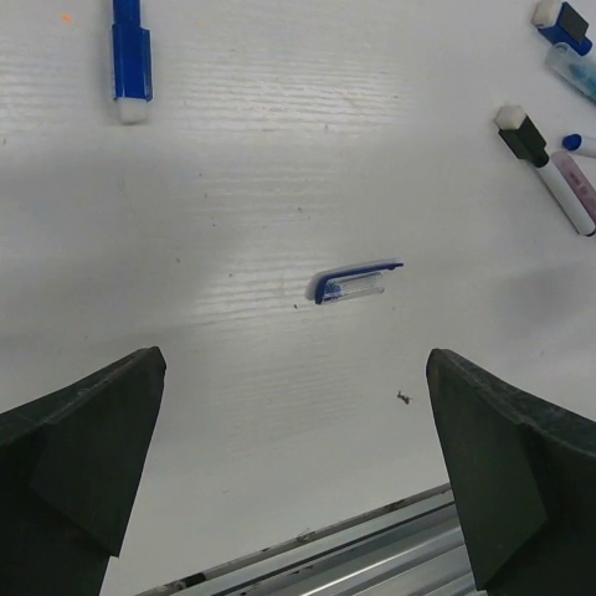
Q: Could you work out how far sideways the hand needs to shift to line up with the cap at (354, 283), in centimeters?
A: right 2.6 cm
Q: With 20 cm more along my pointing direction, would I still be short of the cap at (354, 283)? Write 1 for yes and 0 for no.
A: 0
